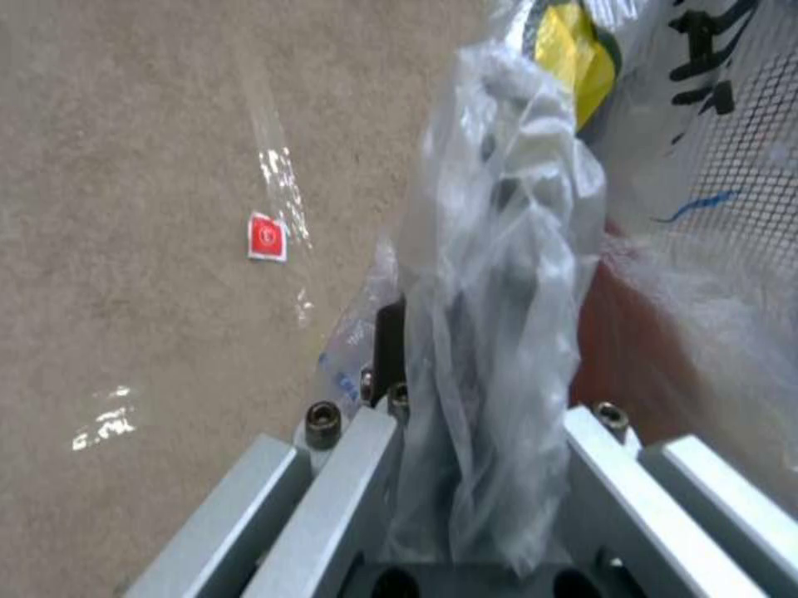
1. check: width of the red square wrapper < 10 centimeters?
yep
